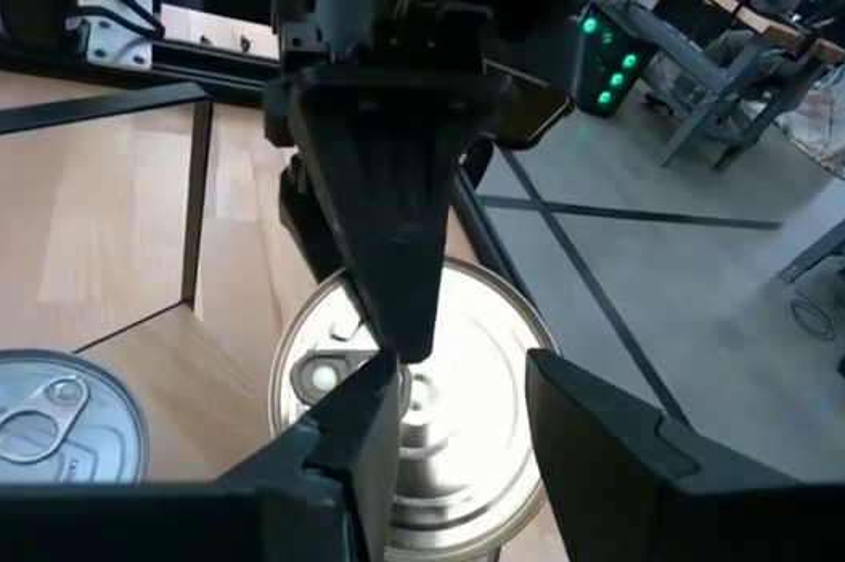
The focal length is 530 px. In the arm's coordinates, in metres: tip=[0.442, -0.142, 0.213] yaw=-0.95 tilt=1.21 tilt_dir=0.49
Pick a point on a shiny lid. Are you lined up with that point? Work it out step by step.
Shiny lid: at (418, 386)
Spot straight below the gripper: below the image
Offset right in the image ≈ 0.006 m
Offset up in the image ≈ 0.025 m
Image right, in the arm's axes = (cos(yaw), sin(yaw)) = (cos(-0.95), sin(-0.95)) = (0.582, -0.813)
Image up, in the arm's axes = (-sin(yaw), cos(yaw)) = (0.813, 0.582)
Move = offset right * image right + offset up * image up = 0.006 * (0.582, -0.813) + 0.025 * (0.813, 0.582) = (0.024, 0.010) m
New position = tip + move = (0.442, -0.142) + (0.024, 0.010) = (0.466, -0.132) m
Length of the move = sqrt(0.024^2 + 0.010^2) = 0.026 m
Lined up (within 0.02 m)? 0.026 >= 0.02, so no
